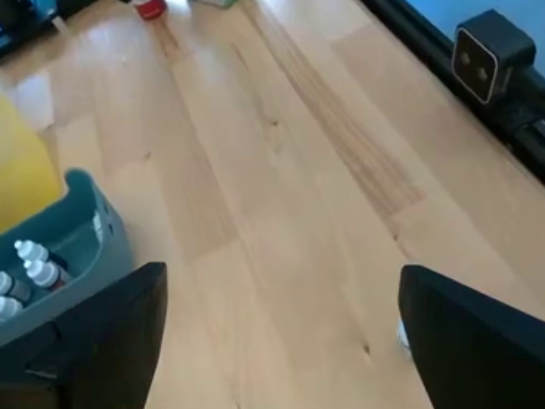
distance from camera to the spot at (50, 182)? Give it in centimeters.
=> approx. 44.3 centimeters
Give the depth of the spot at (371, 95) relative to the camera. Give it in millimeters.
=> approx. 391 millimeters
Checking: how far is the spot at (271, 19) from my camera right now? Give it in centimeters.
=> approx. 47.9 centimeters
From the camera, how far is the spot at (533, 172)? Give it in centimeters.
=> approx. 32.5 centimeters
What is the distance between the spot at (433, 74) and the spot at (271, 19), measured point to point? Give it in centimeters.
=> approx. 17.9 centimeters
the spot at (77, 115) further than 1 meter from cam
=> nope
